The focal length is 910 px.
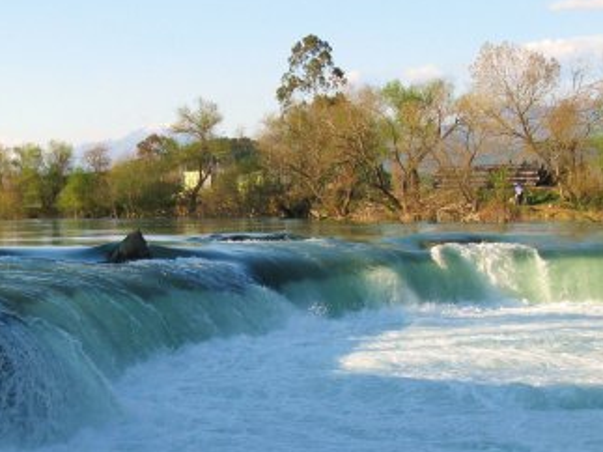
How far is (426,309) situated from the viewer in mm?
15438

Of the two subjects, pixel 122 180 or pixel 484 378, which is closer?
pixel 484 378

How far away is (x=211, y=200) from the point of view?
50.3 metres

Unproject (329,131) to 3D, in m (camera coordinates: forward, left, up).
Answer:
(41.89, -1.29, 4.33)

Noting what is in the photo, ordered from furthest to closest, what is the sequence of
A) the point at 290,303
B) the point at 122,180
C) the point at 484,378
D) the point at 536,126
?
1. the point at 122,180
2. the point at 536,126
3. the point at 290,303
4. the point at 484,378

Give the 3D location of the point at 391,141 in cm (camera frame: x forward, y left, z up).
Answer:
(4104, -404, 382)

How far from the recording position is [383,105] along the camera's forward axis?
41.6 m

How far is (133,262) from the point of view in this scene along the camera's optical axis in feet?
47.5

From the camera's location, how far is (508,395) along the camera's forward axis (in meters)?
8.81

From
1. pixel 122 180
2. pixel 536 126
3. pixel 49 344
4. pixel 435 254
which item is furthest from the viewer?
pixel 122 180

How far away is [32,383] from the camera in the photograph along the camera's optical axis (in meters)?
7.40

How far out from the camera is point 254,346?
453 inches

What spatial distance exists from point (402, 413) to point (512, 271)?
939 centimetres

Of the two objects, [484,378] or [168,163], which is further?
[168,163]

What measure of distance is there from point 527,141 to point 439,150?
3.86m

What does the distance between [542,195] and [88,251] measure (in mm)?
24817

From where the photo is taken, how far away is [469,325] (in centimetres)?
1353

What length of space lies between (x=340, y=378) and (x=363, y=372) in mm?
368

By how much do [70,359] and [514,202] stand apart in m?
29.9

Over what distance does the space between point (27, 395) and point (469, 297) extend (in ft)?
34.6

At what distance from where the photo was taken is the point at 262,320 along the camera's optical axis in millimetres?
12805

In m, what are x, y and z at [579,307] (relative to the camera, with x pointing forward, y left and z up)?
(15.69, -4.80, -1.40)

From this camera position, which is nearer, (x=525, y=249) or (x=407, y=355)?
(x=407, y=355)
